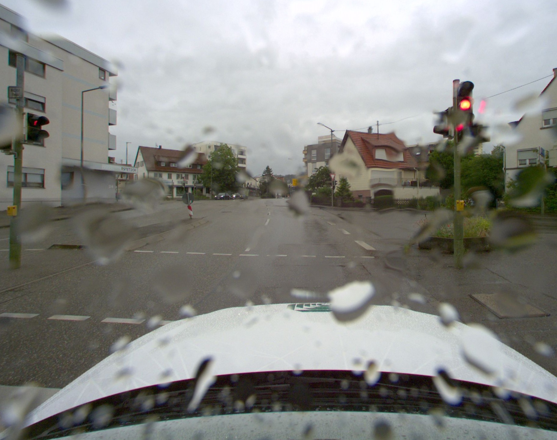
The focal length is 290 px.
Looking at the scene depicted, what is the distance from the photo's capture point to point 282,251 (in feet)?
25.4

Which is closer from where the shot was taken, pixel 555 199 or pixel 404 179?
pixel 555 199

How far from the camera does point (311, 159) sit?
6368cm

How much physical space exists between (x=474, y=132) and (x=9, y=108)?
28.6ft

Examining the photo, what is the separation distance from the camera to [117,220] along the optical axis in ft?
55.7

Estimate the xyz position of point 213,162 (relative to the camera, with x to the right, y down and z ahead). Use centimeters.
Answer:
(-1552, -1407, 7267)

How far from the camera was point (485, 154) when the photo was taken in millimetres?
26706

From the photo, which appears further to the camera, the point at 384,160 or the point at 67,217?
the point at 384,160

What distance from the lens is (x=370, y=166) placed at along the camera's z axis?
1224 inches

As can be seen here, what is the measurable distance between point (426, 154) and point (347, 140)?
24.7 m

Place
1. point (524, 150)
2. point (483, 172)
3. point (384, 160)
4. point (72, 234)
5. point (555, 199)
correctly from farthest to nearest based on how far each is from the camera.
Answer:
point (384, 160)
point (483, 172)
point (524, 150)
point (555, 199)
point (72, 234)

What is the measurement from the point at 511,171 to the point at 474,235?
20.9 meters

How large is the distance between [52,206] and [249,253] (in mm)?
25873

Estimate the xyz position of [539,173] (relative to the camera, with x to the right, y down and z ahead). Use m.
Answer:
(19.73, -3.40, 19.94)

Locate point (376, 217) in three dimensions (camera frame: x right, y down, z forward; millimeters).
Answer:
(5954, -164, 17077)

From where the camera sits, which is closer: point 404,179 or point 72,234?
point 72,234

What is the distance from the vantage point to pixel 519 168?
20.9 metres

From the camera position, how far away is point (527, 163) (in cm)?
2057

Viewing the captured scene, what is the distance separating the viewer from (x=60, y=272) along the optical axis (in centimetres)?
609

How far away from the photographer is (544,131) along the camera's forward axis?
64.1 ft

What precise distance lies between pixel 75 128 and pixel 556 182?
132ft

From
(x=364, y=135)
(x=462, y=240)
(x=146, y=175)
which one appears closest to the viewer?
(x=462, y=240)

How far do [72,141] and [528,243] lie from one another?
34922 mm
